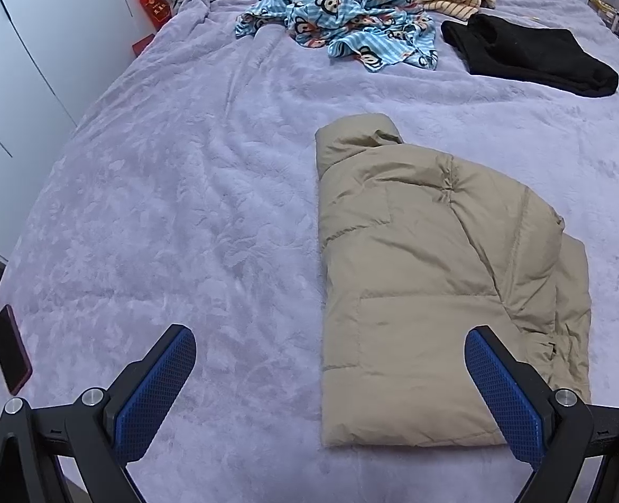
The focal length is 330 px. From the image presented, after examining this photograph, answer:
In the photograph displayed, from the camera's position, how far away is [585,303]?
26.4 cm

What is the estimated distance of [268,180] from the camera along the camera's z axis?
1.546ft

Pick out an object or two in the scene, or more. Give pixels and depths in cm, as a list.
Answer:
- half-folded tan puffer jacket (437,275): 27.1 cm
- bed (168,201): 47.2 cm

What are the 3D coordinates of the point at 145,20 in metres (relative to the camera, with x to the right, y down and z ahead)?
(-0.821, -1.095, 1.143)

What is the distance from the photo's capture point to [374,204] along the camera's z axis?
1.026ft

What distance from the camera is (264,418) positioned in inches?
12.35

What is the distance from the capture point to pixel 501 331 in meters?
0.262

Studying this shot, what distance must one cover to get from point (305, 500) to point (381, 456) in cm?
9.1

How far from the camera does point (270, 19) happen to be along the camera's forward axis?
68.6 cm

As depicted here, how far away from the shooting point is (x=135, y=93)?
1.988ft

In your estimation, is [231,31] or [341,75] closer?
[341,75]

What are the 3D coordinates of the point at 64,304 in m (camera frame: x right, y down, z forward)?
(-0.388, 0.089, 0.407)

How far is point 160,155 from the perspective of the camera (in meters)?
0.513

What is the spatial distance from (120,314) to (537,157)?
698 millimetres

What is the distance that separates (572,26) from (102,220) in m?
1.467

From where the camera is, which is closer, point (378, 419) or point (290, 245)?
point (378, 419)

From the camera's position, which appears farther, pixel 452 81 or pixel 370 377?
pixel 452 81

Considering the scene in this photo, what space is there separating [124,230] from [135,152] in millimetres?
168
